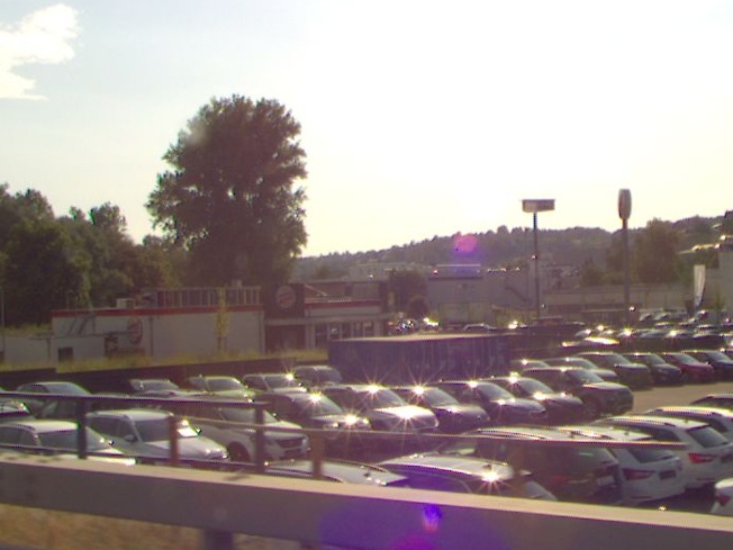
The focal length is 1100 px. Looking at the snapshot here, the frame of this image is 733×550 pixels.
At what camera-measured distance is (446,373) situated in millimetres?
42245

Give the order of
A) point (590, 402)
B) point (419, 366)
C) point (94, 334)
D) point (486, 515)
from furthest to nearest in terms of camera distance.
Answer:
point (94, 334)
point (419, 366)
point (590, 402)
point (486, 515)

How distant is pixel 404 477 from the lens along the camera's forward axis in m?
16.7

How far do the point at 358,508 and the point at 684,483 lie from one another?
330 inches

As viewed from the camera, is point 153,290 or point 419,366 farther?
point 153,290

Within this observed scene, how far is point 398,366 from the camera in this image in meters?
42.0

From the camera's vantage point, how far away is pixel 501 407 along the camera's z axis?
32.3 m

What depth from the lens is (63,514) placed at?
3.88 m

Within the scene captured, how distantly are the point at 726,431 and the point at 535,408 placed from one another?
9719mm

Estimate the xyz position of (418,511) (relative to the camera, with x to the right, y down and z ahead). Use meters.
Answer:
(0.71, 3.07, 14.79)

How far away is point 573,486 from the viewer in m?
17.7

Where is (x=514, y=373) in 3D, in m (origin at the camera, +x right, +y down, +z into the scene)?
(6.35, 4.08, 46.70)

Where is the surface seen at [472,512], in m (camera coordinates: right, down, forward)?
(1.51, 3.23, 15.49)

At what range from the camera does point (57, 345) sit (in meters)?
74.5

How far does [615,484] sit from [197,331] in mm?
63022

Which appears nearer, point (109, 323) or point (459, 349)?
point (459, 349)

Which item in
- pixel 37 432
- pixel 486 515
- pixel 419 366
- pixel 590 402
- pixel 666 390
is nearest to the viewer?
pixel 486 515

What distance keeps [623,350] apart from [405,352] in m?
19.8

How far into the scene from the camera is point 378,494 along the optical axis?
1459 cm

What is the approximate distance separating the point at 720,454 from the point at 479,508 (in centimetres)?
802

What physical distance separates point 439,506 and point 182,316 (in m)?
63.8

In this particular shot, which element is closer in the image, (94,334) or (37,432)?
(37,432)

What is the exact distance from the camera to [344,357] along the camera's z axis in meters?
45.4
